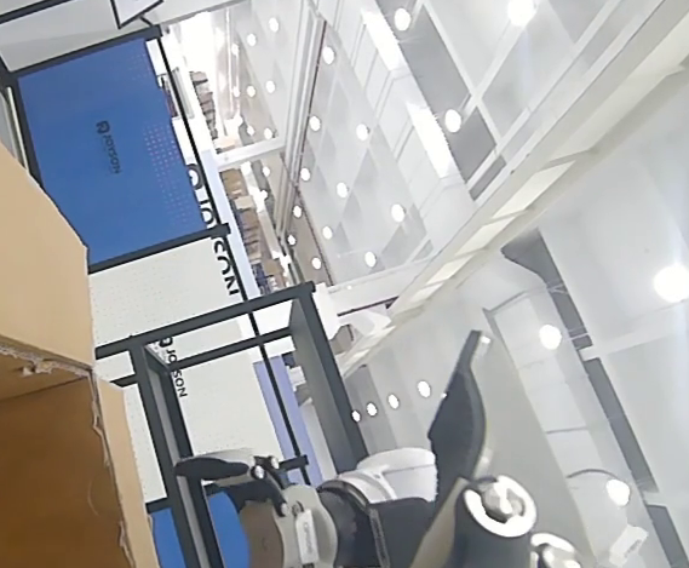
Q: For the spot at pixel (375, 281) and the spot at pixel (650, 325), whose distance to the camera is larger? Return JSON.
A: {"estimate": "spot at pixel (375, 281)"}
Q: Could you figure out which of the spot at pixel (337, 389) and the spot at pixel (397, 156) is farther away? Return JSON.
A: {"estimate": "spot at pixel (397, 156)"}
Q: How far from the camera would you say the spot at pixel (402, 384) is? Measure in m. Return JSON.
A: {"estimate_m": 6.38}
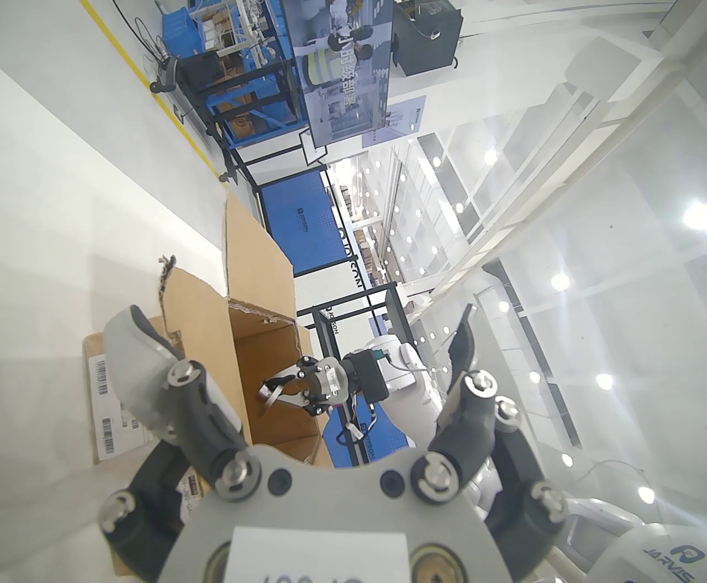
Q: For the spot at pixel (563, 423) and the spot at pixel (331, 371), whose distance to the camera is larger? Return JSON.
A: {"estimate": "spot at pixel (563, 423)"}
Q: Could you figure out which of the spot at pixel (68, 311) and the spot at pixel (228, 43) is farther away? Return JSON.
A: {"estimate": "spot at pixel (228, 43)"}
Q: How far from the camera would you say the spot at pixel (621, 291) is? Measure in m. Return JSON.
A: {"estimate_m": 3.55}
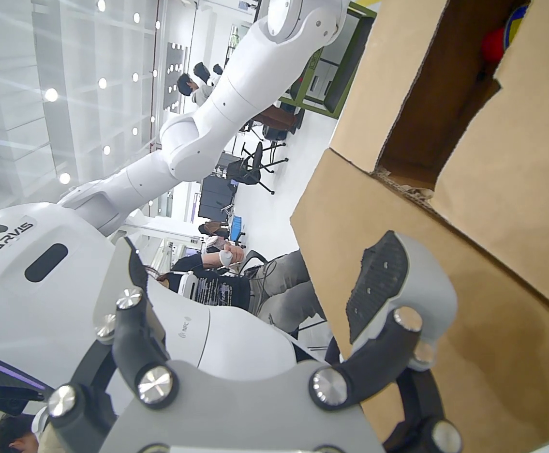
Q: For the spot at pixel (79, 5) and the spot at pixel (425, 261), whose distance to the camera is larger? Return JSON.
A: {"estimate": "spot at pixel (79, 5)"}
Q: Could you figure out which of the spot at pixel (307, 439) and the spot at pixel (241, 3) is farther away? Return JSON.
A: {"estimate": "spot at pixel (241, 3)"}
Q: How far from the camera would you say the spot at pixel (441, 128) is? Measure in m. Return JSON.
A: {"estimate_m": 0.32}
